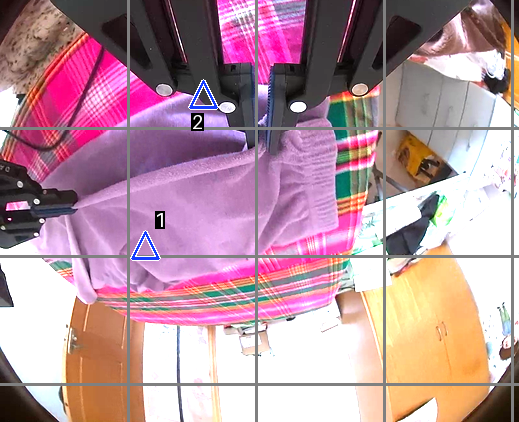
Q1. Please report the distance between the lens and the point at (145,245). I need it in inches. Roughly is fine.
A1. 7 inches

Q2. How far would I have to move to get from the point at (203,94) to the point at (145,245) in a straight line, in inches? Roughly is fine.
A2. 7 inches

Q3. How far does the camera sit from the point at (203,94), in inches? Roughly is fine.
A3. 3 inches

